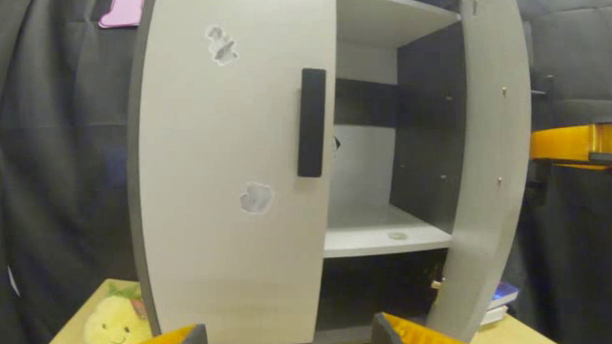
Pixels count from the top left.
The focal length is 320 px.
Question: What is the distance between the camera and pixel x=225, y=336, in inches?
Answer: 16.0 inches.

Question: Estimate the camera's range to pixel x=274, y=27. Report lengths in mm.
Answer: 355 millimeters.

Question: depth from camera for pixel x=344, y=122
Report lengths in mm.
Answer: 681 millimeters.

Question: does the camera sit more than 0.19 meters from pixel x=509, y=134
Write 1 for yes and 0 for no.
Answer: 1

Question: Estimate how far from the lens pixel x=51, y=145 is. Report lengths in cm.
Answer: 62.9 centimeters.

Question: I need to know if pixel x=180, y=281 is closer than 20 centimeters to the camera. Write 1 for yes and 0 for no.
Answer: 0

